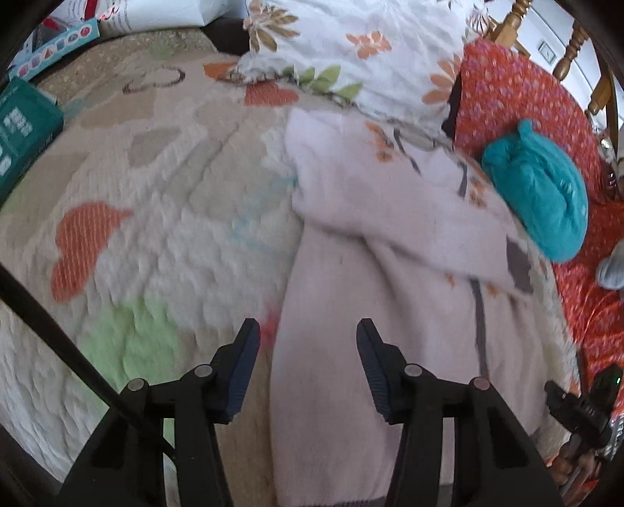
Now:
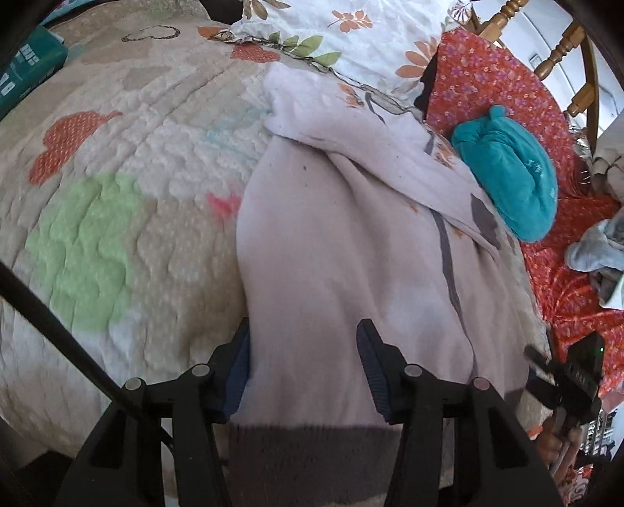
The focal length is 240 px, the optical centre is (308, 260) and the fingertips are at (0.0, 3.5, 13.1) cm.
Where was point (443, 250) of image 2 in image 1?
[478, 320]
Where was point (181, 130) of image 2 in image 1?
[203, 225]
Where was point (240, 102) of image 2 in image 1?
[262, 172]
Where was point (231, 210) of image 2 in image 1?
[271, 334]
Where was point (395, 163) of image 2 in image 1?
[432, 232]
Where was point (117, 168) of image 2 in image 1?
[144, 289]
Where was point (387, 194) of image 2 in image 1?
[425, 274]
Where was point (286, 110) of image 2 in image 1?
[315, 185]
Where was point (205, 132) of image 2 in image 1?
[230, 225]
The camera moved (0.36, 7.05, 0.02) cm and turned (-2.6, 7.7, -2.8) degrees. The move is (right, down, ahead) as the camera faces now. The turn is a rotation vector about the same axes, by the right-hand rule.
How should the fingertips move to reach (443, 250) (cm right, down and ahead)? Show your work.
Same point in image 1: (478, 320)
Lens distortion: too large to triangulate
Depth by eye ≈ 21.8 cm
Right of the camera ≈ 13.8 cm
Down from the camera ≈ -1.1 cm
Offset = (right, down, depth) - fingertips = (13.8, -1.1, 21.8) - (0.0, 3.5, 13.1) = (13.8, -4.6, 8.7) cm
Would closing now pinch that exact spot? no
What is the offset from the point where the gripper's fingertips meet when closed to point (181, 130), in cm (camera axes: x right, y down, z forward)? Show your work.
Same point in image 1: (203, 225)
Lens distortion: too large to triangulate
Depth by eye ≈ 15.6 cm
Right of the camera ≈ -10.5 cm
Down from the camera ≈ -10.8 cm
Offset = (right, down, depth) - fingertips = (-10.5, -10.8, 15.6) - (0.0, 3.5, 13.1) = (-10.5, -14.3, 2.5) cm
Would closing now pinch that exact spot? no
